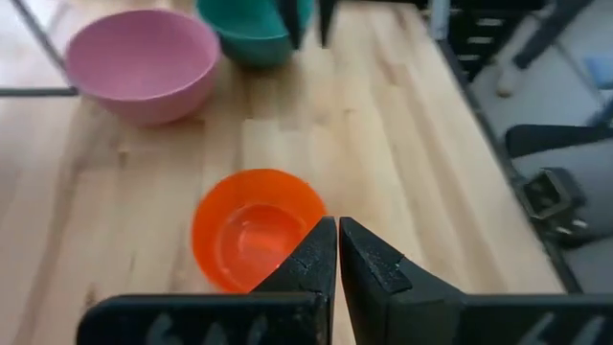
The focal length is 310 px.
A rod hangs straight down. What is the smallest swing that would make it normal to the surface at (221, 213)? 70°.
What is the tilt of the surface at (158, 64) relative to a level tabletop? 39°.
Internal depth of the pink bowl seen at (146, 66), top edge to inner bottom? 6 centimetres.
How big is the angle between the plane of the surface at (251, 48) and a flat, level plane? 77°.
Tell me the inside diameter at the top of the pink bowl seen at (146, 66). 14 centimetres.
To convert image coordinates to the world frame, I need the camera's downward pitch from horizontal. 57°.
